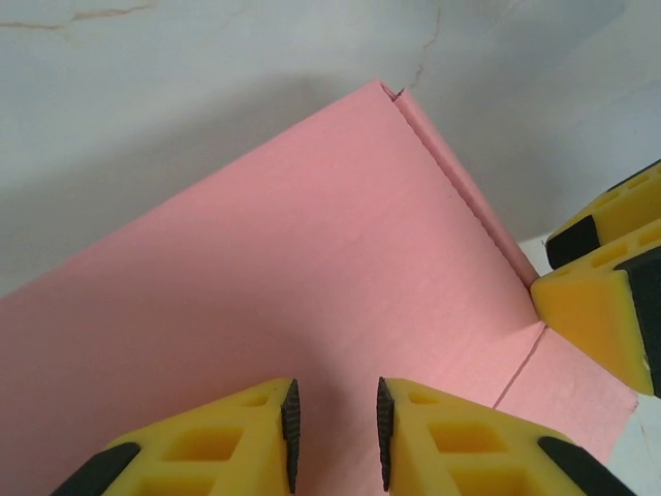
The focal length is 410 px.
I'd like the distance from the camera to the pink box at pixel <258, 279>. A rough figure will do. It's 0.10 m away.
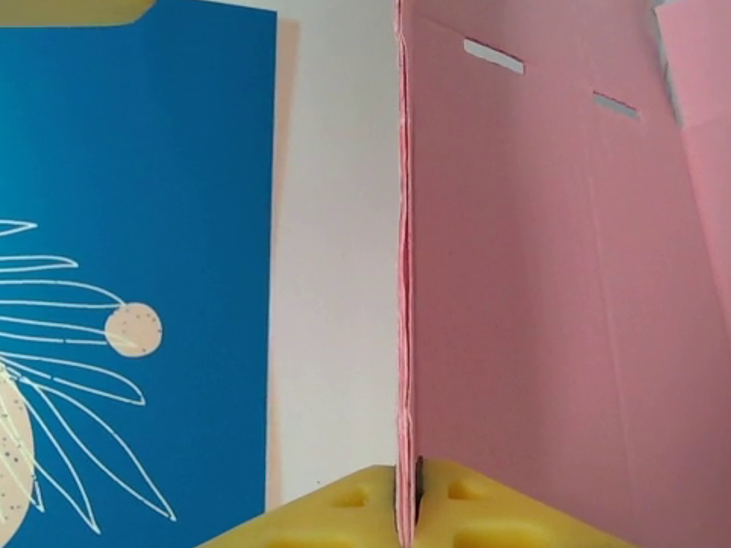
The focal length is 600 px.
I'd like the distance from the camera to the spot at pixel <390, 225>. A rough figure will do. It's 0.45 m away.
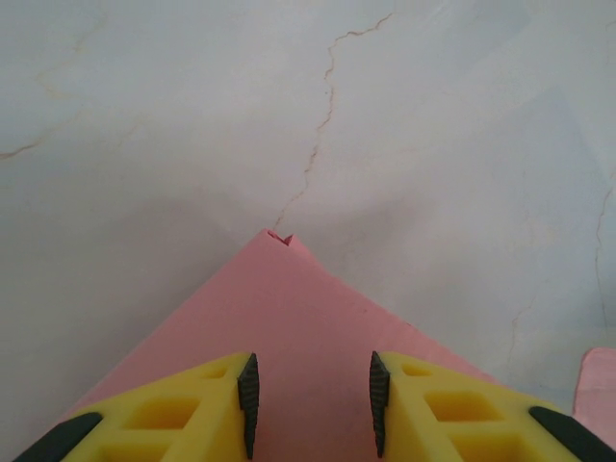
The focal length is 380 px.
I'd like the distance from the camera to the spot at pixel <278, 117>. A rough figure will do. It's 0.20 m away.
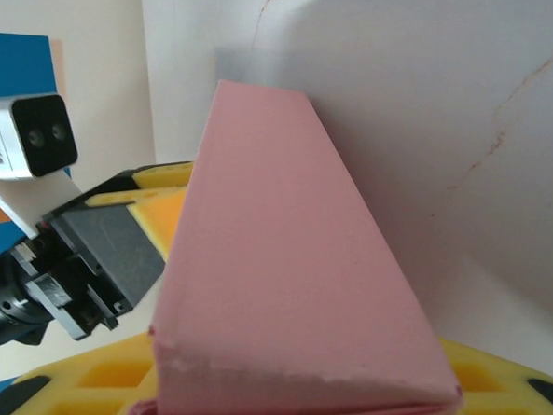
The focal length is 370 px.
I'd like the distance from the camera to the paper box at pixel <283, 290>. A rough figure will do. It's 0.06 m away.
